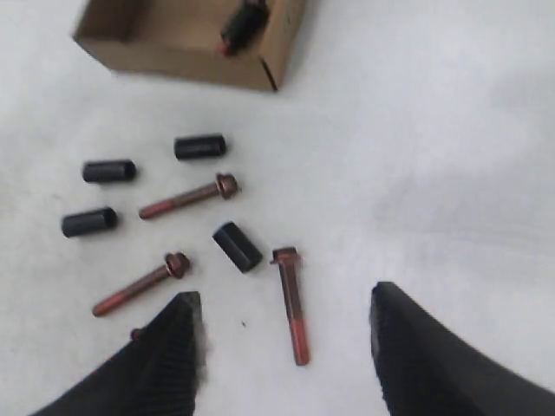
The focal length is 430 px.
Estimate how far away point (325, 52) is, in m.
0.356
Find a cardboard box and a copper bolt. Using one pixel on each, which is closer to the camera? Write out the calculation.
Cardboard box: at (151, 36), depth ≈ 39.1 cm
Copper bolt: at (226, 186), depth ≈ 31.3 cm
Compare the depths: 31.3 < 39.1
Closer: copper bolt
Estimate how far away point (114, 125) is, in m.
0.368
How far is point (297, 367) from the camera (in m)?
0.286
